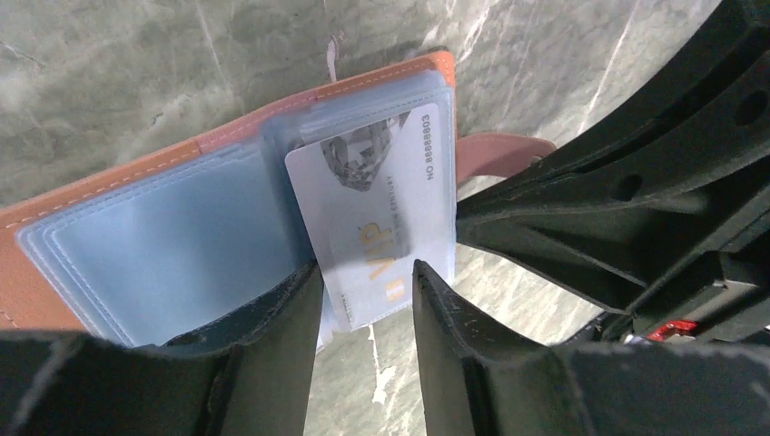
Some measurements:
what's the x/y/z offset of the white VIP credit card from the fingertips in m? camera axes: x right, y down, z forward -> (0.002, -0.032, -0.018)
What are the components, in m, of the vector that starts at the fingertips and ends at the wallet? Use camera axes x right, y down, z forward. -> (-0.058, -0.011, -0.040)
